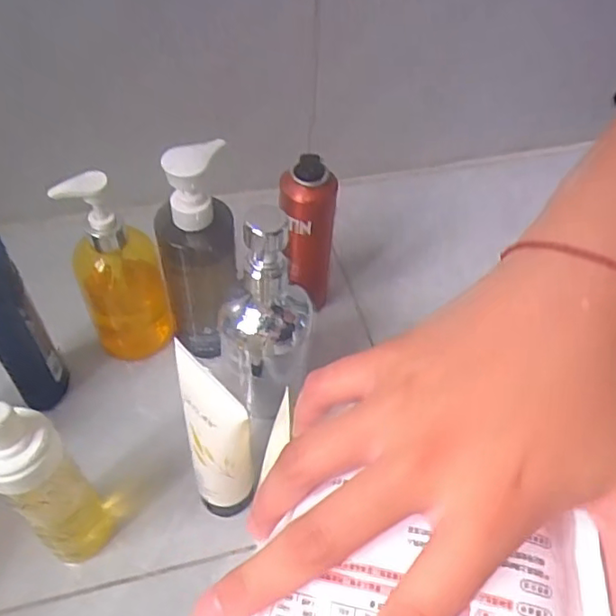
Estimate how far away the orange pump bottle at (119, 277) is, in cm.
50.8
